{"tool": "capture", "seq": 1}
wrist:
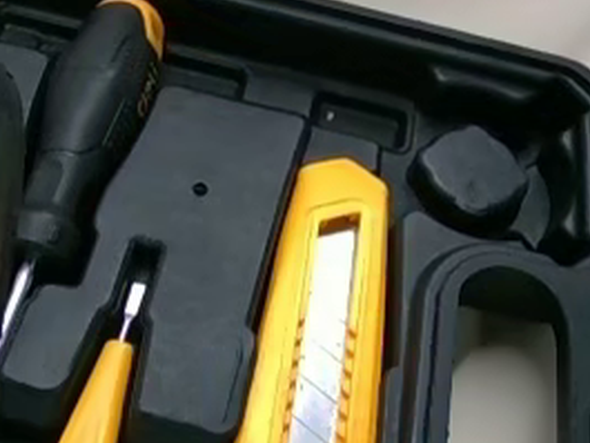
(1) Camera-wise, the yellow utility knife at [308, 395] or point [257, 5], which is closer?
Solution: the yellow utility knife at [308, 395]
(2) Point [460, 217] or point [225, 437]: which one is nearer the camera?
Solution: point [225, 437]
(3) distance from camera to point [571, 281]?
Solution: 20.7cm
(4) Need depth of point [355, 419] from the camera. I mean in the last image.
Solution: 18.9cm
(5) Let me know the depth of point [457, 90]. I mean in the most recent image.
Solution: 24.4cm
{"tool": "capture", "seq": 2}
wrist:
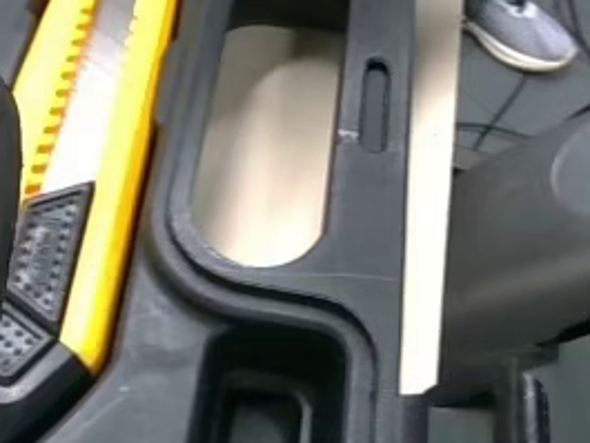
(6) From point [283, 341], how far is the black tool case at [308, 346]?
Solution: 0.4cm
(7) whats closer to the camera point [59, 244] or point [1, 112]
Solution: point [1, 112]
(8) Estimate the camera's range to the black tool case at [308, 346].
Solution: 15.5cm
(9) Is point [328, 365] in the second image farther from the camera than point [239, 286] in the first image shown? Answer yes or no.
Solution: no
